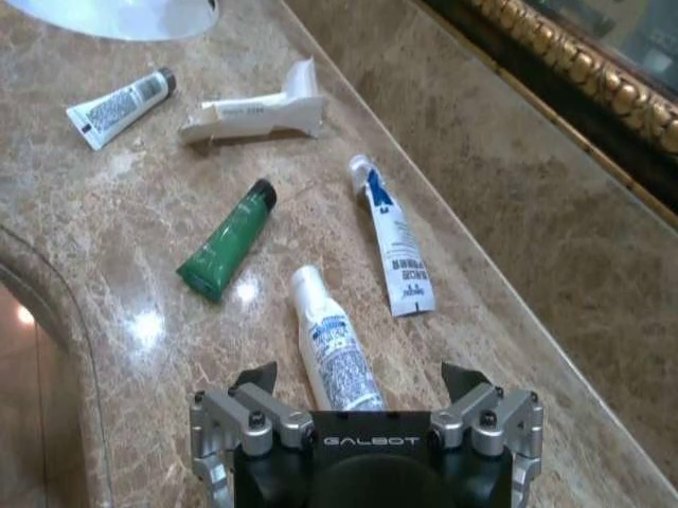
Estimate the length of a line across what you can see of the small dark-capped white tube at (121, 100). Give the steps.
Physical size ≈ 10.4 cm
Opposite edges: (80, 132), (163, 69)
Apparent size = √((163 − 80)² + (132 − 69)²) = 104 px
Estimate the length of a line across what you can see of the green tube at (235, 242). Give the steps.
Physical size ≈ 9.7 cm
Opposite edges: (194, 289), (275, 199)
Apparent size = √((275 − 194)² + (289 − 199)²) = 121 px
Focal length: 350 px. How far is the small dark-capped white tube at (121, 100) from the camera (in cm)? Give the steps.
Depth = focal length × physical size ÷ apparent size = 350 × 10.4 ÷ 104 = 35.0 cm
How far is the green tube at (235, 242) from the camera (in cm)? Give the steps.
Depth = focal length × physical size ÷ apparent size = 350 × 9.7 ÷ 121 = 28.1 cm
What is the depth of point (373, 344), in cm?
28.7
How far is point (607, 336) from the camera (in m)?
0.304
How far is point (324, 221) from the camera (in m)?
0.352
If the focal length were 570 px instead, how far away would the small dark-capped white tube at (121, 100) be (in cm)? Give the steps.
Depth = focal length × physical size ÷ apparent size = 570 × 10.4 ÷ 104 = 57.0 cm
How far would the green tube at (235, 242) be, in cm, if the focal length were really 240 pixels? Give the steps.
Depth = focal length × physical size ÷ apparent size = 240 × 9.7 ÷ 121 = 19.2 cm
